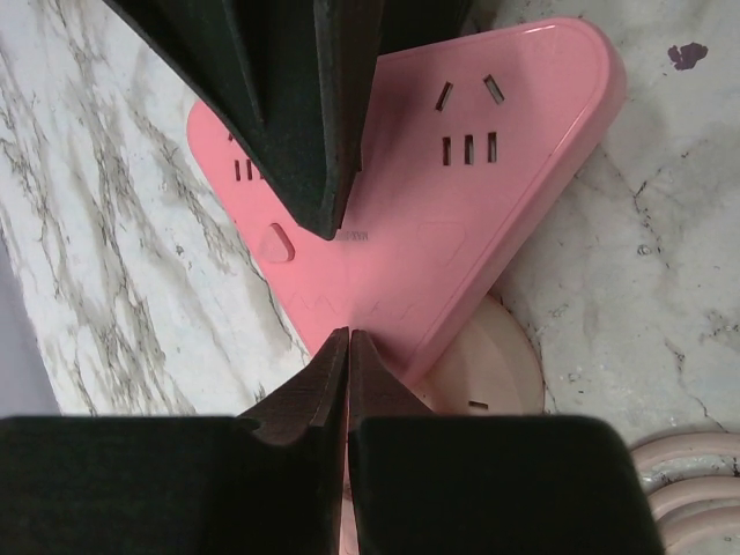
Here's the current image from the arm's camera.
> Depth estimate for the spot at pixel <279, 105>, please. In millimetres, please.
Approximately 103 mm.
> What is the depth value of the spot at pixel <204, 182>? In millimetres, please.
Approximately 267 mm.
> Distance of the spot at pixel <259, 187> relative to the spot at pixel <594, 280>? In millimetres, please.
Approximately 126 mm.
